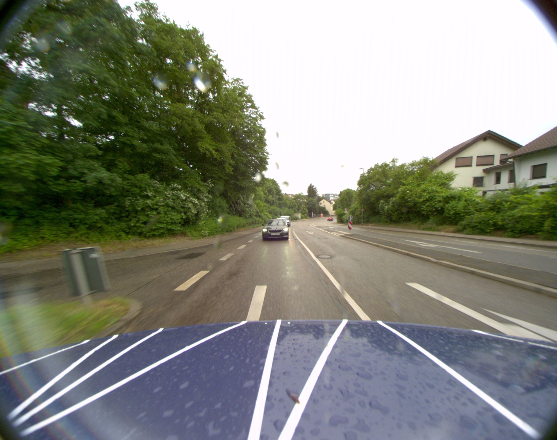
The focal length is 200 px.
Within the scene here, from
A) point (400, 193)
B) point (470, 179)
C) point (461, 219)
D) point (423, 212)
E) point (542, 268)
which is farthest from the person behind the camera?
point (470, 179)

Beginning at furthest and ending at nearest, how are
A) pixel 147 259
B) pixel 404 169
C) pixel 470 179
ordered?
pixel 470 179
pixel 404 169
pixel 147 259

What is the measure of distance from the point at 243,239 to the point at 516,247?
633 inches

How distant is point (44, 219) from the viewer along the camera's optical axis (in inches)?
333

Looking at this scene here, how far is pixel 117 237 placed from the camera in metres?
10.4

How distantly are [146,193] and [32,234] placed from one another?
4638 mm

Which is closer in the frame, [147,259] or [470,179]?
[147,259]

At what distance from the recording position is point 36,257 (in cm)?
755

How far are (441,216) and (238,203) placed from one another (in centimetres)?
2159

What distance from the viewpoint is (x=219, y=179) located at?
19611mm

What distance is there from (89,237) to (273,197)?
56.4 m

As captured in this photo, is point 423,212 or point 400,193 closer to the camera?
point 423,212

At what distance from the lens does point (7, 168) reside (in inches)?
243

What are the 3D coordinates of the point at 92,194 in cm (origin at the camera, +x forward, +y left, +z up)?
(1049, 1001, 148)

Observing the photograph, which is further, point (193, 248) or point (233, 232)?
point (233, 232)

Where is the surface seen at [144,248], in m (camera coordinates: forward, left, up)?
(10.62, 7.36, -1.42)

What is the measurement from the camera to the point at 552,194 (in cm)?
1049

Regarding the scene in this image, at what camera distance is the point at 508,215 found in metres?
12.5

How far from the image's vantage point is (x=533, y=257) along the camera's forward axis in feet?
24.3

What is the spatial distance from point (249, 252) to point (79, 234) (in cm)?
797

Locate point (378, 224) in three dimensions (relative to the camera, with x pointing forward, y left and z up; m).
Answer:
(29.71, -14.98, -0.32)

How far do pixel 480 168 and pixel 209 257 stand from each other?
3804 cm

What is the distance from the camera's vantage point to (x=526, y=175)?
66.1ft
